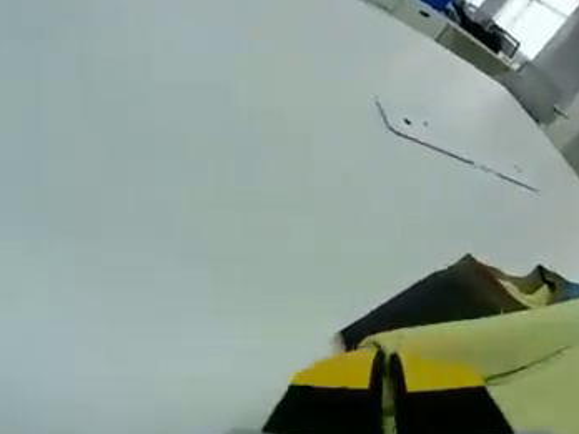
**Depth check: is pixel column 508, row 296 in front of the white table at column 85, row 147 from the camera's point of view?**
no

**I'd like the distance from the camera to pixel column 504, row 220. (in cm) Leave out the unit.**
30.2

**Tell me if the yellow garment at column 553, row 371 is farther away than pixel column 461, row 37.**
no

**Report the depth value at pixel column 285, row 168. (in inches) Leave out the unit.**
8.5

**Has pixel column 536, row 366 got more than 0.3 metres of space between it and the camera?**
no

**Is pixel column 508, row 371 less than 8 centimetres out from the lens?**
no

